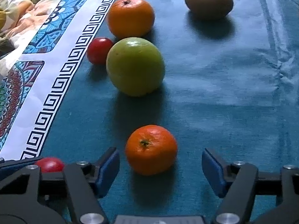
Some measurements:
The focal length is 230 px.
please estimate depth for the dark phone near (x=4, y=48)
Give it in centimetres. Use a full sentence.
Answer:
The distance between the lens and the dark phone near (x=4, y=48) is 73.1 centimetres.
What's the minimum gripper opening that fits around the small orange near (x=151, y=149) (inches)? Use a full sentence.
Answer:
The estimated width of the small orange near (x=151, y=149) is 1.5 inches.
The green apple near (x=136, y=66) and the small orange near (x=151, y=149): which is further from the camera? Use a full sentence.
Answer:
Depth comparison of the green apple near (x=136, y=66) and the small orange near (x=151, y=149): the farther is the green apple.
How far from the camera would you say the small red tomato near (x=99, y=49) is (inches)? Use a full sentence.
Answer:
From the viewpoint of this photo, the small red tomato near (x=99, y=49) is 9.8 inches away.
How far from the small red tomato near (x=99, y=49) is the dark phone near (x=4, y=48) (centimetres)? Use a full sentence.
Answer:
The dark phone near (x=4, y=48) and the small red tomato near (x=99, y=49) sit about 72.5 centimetres from each other.
